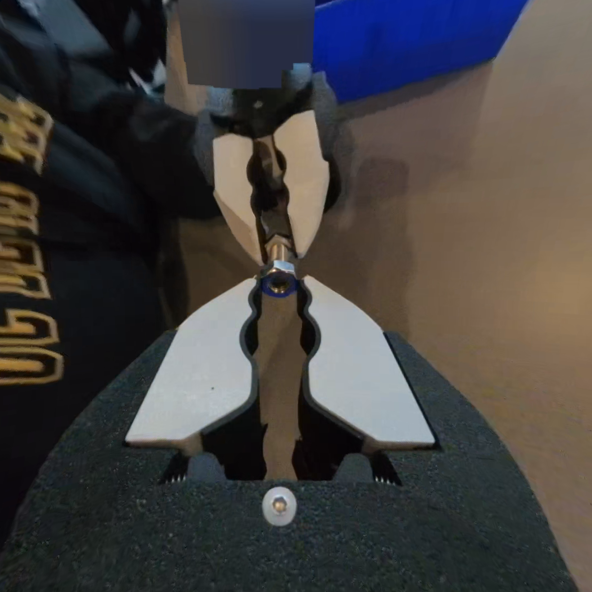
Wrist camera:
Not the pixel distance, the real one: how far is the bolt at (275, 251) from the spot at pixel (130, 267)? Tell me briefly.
Around 6.4 inches, point to point.
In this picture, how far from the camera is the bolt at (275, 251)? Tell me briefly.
Approximately 6.0 inches.
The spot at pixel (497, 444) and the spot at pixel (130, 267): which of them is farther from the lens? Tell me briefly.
Farther: the spot at pixel (130, 267)
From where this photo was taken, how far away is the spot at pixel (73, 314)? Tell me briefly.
Looks like 7.5 inches.
